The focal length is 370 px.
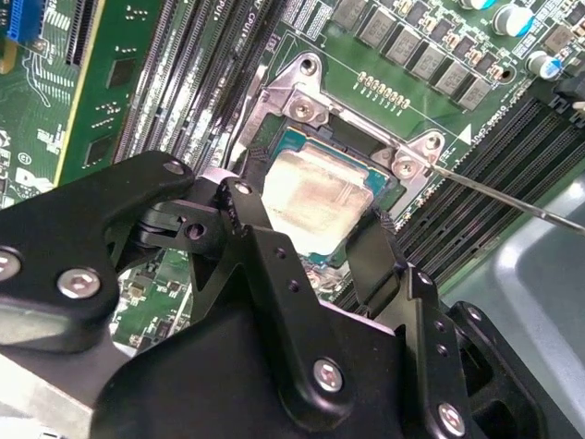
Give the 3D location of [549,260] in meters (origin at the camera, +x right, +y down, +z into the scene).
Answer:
(0.107, 0.017, 0.152)

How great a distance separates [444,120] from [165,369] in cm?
12.6

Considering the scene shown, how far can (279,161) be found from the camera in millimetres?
139

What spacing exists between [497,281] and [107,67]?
17.5 centimetres

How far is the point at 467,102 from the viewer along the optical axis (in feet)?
0.414

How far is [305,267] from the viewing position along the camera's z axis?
16.9 centimetres

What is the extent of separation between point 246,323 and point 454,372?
0.152 feet

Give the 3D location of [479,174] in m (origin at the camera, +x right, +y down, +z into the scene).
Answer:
(0.076, -0.018, 0.149)

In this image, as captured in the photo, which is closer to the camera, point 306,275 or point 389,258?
point 306,275

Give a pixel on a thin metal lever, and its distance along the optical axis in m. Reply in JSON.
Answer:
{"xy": [514, 201], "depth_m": 0.106}

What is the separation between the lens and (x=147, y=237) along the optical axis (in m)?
0.096

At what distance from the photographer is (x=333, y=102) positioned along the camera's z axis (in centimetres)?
12.9

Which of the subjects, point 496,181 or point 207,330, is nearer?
point 207,330

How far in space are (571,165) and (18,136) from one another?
219 mm

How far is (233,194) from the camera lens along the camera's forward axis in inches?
4.32

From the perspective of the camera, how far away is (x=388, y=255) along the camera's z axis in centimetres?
12.8

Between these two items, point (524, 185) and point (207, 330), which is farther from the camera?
point (524, 185)

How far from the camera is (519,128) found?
13.6cm
